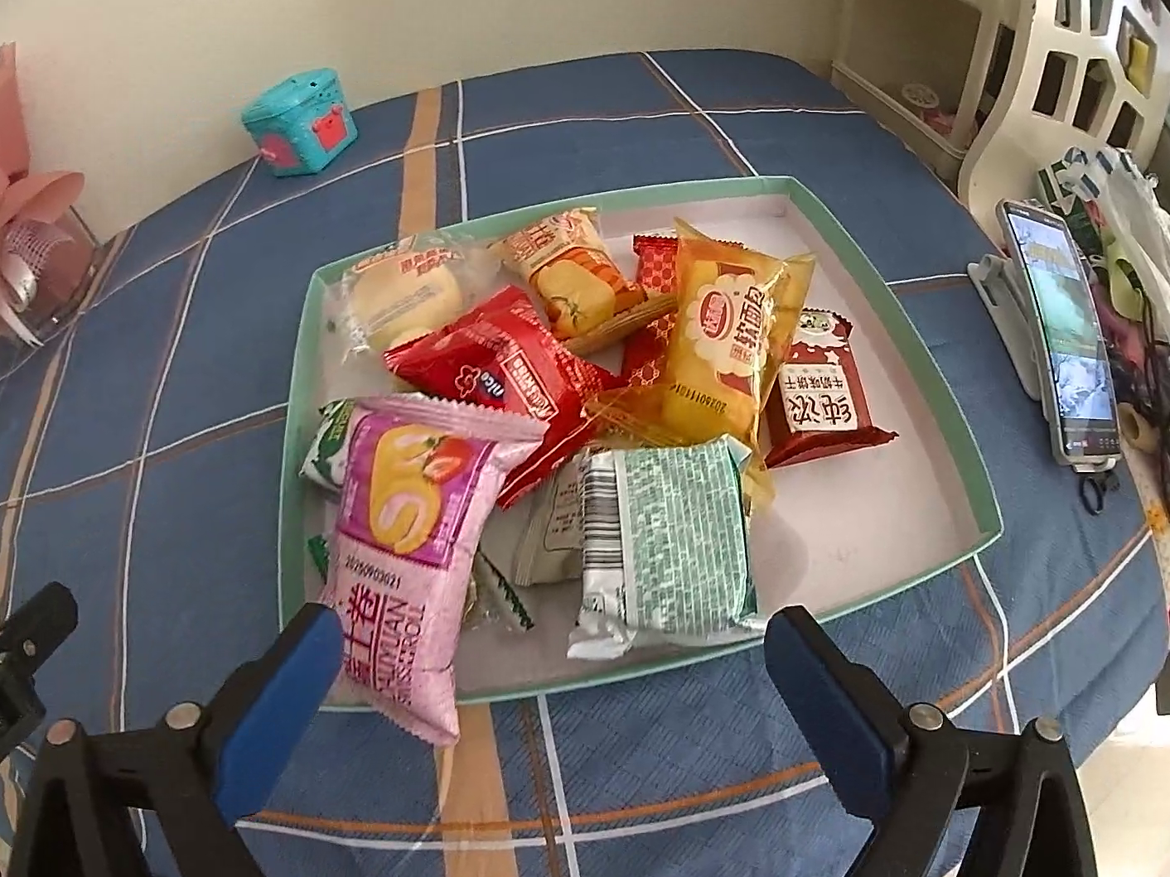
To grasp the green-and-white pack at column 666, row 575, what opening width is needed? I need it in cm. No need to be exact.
5

